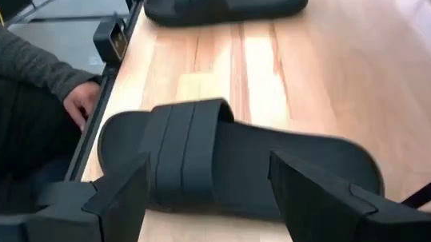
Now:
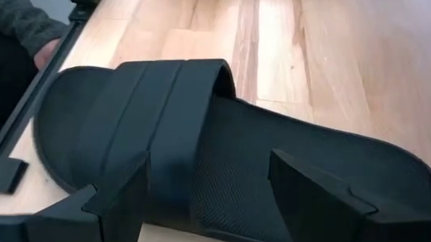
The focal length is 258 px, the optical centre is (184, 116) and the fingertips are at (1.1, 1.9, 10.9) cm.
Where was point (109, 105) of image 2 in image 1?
[153, 137]
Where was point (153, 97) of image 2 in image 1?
[180, 129]
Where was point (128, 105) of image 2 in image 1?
[165, 136]
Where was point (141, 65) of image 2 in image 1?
[168, 107]
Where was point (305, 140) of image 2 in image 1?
[286, 143]
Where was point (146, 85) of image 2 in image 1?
[174, 122]
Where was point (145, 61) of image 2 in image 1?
[170, 104]
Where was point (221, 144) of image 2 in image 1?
[229, 153]
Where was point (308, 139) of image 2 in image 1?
[288, 142]
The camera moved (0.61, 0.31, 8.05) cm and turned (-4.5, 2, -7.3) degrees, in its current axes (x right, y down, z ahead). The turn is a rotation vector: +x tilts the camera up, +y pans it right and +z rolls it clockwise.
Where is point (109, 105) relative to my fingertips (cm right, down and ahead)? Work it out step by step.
In image 1: (153, 137)
Lens distortion: small
With the camera's turn undone = (153, 137) rotated by (4.5, -2, 7.3) degrees = (143, 112)
Shift in x = 143 − 109 = 34 px
Pixels from centre = 143 − 184 = -41 px
Depth = (focal length × move right − pixels from centre × move ahead) ÷ shift = (258 × 0.61 − (-41) × 8.05) ÷ 34 = (157.38 − (-330.05)) ÷ 34 = 487.43 ÷ 34 = 14.3 cm
Right of the camera = (x − centre x) × depth ÷ focal length = (109 − 184) × 14.3 ÷ 258 = -4.2 cm
Down from the camera = (y − centre y) × depth ÷ focal length = (105 − 116) × 14.3 ÷ 258 = -0.6 cm
From the fingertips = (right, down, depth) − fingertips = (-4.2, -0.6, 14.3) − (1.1, 1.9, 10.9) = (-5.3, -2.5, 3.4) cm
Between the fingers? no
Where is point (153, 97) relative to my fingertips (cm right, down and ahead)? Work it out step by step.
In image 1: (180, 129)
Lens distortion: small
With the camera's turn undone = (180, 129) rotated by (4.5, -2, 7.3) degrees = (171, 108)
Shift in x = 171 − 153 = 18 px
Pixels from centre = 171 − 184 = -13 px
Depth = (focal length × move right − pixels from centre × move ahead) ÷ shift = (258 × 0.61 − (-13) × 8.05) ÷ 18 = (157.38 − (-104.65)) ÷ 18 = 262.03 ÷ 18 = 14.6 cm
Right of the camera = (x − centre x) × depth ÷ focal length = (153 − 184) × 14.6 ÷ 258 = -1.8 cm
Down from the camera = (y − centre y) × depth ÷ focal length = (97 − 116) × 14.6 ÷ 258 = -1.1 cm
From the fingertips = (right, down, depth) − fingertips = (-1.8, -1.1, 14.6) − (1.1, 1.9, 10.9) = (-2.9, -3.0, 3.7) cm
Between the fingers? no
